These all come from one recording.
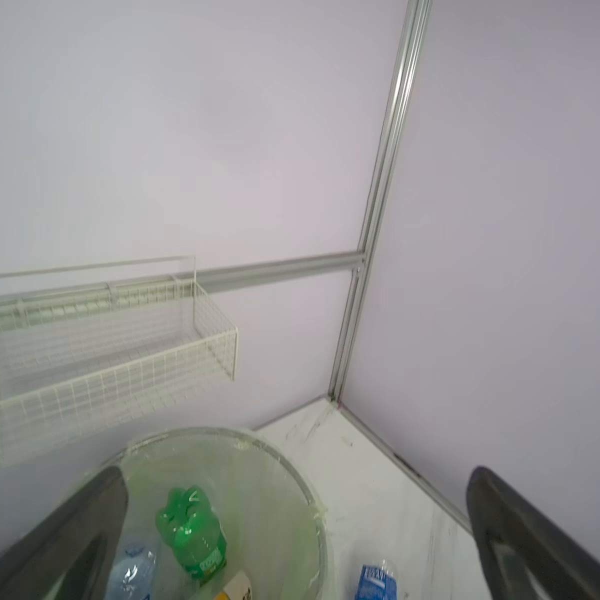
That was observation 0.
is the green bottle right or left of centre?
Left

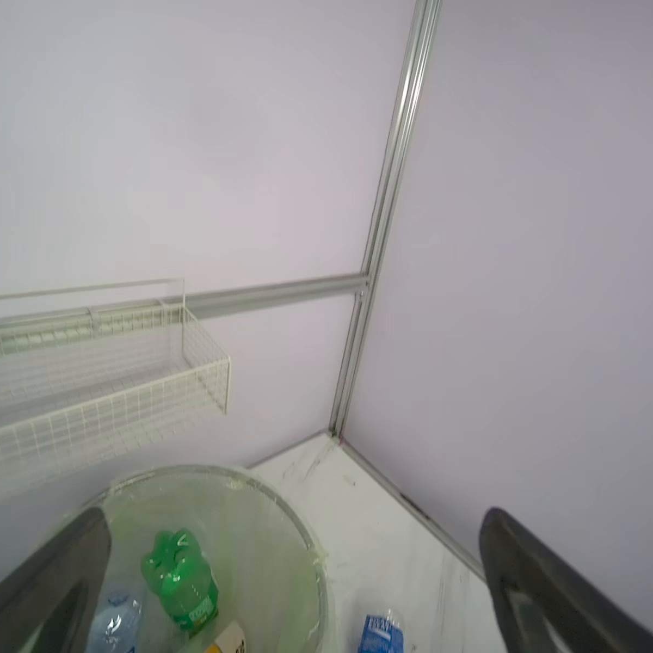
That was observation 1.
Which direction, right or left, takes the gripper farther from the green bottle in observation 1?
Right

